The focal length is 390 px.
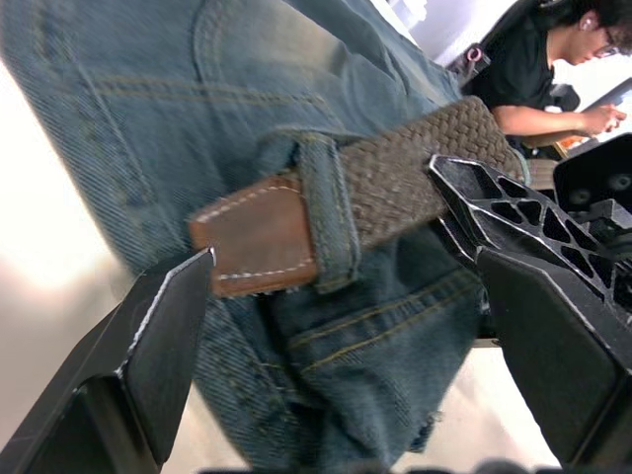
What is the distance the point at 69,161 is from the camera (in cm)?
11.6

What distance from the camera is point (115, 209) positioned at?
0.387 feet

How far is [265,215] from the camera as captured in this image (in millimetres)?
117

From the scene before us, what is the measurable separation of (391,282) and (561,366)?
0.086 meters

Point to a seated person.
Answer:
(533, 69)

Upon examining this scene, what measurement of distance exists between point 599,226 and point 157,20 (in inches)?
7.77

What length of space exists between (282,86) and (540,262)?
164mm

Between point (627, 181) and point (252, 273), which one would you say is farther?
point (627, 181)

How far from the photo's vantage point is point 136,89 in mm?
137

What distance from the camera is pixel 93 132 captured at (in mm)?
122

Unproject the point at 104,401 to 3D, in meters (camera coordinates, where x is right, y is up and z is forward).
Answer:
(-0.031, -0.025, 0.058)

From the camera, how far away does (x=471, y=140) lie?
14.5cm

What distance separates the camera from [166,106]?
144 millimetres

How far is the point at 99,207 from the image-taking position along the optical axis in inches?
4.56

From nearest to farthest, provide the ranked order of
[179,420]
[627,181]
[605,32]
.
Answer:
1. [179,420]
2. [627,181]
3. [605,32]

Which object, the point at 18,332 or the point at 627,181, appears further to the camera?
the point at 627,181

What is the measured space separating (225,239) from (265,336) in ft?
0.116

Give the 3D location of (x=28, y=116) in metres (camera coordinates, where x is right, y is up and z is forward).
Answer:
(-0.086, 0.035, 0.117)
